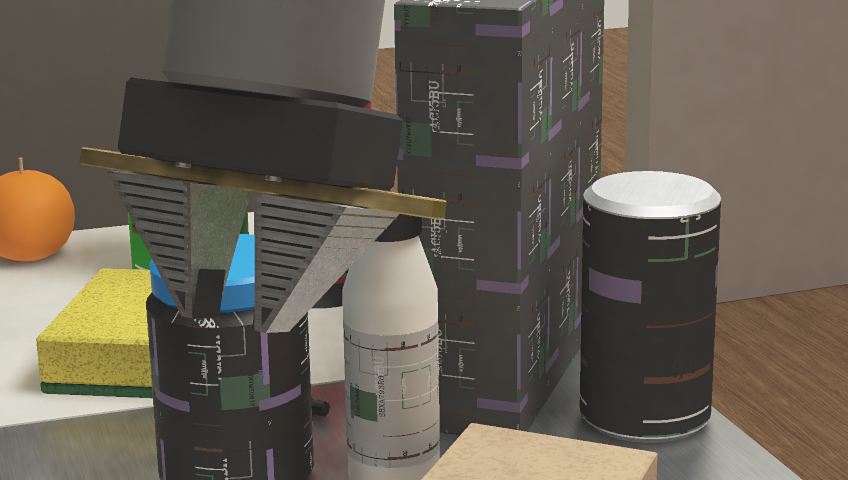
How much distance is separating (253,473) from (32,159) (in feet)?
2.220

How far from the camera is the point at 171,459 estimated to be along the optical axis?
0.751 metres

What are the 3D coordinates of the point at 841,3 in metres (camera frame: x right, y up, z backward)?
(0.813, 0.460, -3.211)

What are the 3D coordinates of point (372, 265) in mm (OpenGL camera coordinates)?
(-23, -11, -732)

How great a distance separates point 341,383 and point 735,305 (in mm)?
2532

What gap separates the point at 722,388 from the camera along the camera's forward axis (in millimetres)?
2941

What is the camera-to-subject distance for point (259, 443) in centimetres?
74.0

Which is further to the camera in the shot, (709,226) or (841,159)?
(841,159)

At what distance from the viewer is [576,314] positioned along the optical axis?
0.907 m

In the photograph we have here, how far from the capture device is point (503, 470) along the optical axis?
0.730 meters

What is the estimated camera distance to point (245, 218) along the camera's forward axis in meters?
1.028

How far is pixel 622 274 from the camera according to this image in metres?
0.782

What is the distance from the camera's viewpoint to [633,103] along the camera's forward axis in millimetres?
3209

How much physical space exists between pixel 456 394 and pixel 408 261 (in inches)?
4.24

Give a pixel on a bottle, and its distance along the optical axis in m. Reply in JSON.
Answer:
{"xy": [391, 358], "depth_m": 0.738}

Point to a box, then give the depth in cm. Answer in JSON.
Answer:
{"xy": [503, 188], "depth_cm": 77.2}

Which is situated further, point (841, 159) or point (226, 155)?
point (841, 159)

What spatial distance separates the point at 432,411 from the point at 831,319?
261.3 cm

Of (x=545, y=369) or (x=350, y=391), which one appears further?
(x=545, y=369)
